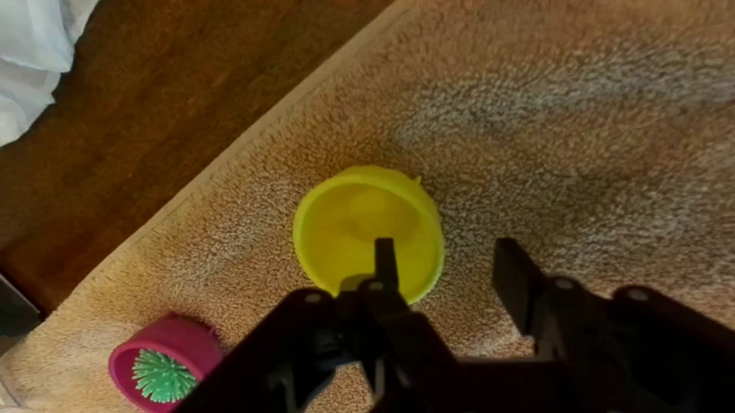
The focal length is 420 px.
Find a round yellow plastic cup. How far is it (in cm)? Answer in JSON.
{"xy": [356, 223], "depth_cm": 18.8}
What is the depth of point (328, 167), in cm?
19.1
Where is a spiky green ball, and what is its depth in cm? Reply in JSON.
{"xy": [164, 376], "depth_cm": 23.1}
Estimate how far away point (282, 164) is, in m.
0.195
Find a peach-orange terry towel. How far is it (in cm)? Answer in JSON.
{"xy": [574, 143], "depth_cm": 16.4}
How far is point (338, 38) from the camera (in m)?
0.168
